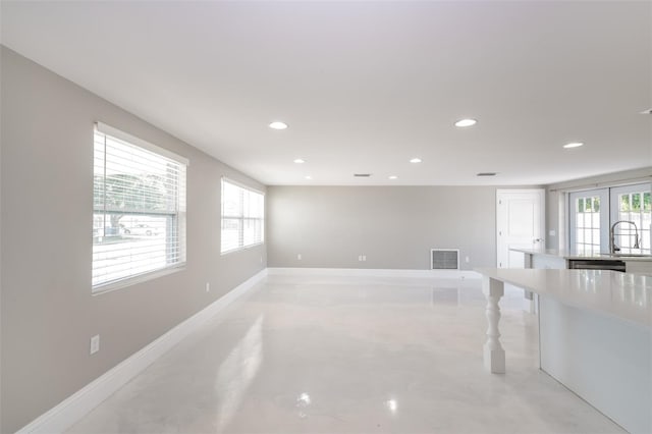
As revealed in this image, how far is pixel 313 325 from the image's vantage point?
3.88m

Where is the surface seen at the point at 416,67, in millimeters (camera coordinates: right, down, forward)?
(513, -849, 1758)

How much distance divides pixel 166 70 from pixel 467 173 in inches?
202

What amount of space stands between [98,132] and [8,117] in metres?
0.65

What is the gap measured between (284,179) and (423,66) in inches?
196

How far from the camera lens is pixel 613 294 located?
1.84m

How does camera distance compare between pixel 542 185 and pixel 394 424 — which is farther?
pixel 542 185

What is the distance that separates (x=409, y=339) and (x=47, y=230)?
129 inches

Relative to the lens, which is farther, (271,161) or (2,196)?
(271,161)

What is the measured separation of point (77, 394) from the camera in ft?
6.69

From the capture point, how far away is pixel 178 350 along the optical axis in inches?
122

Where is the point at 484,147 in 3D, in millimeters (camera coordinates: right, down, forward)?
(1855, -817, 3619)

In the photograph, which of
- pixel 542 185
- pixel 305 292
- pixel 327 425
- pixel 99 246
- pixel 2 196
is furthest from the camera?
pixel 542 185

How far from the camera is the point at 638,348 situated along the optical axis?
187cm

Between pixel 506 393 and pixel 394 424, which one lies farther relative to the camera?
pixel 506 393

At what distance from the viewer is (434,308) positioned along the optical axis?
4.70 metres

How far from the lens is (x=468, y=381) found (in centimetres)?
251

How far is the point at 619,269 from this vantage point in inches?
144

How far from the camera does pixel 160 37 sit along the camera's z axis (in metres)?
1.48

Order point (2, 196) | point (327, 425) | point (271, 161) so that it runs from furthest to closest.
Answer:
point (271, 161) > point (327, 425) > point (2, 196)

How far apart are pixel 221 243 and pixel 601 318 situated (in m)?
4.36

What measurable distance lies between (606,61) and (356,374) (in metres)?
2.70

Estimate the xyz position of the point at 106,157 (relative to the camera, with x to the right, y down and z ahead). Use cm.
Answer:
(-167, -45, 235)
